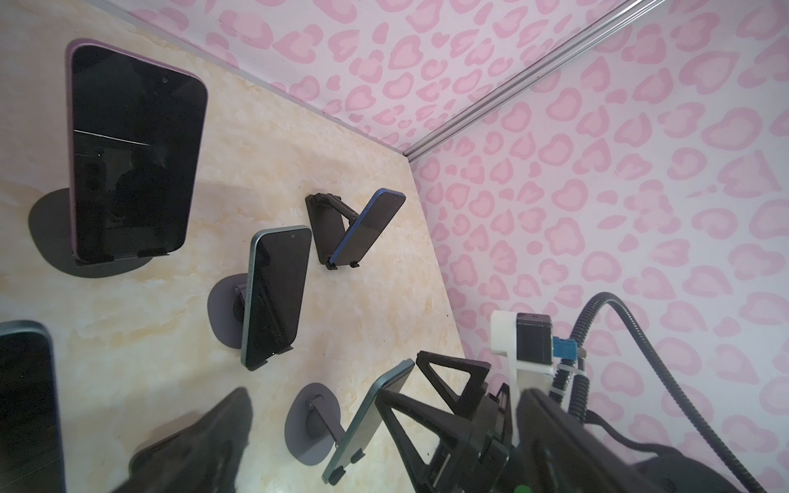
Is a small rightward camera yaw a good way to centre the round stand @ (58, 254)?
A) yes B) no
B)
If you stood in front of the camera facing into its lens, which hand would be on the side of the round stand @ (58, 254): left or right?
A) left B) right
B)
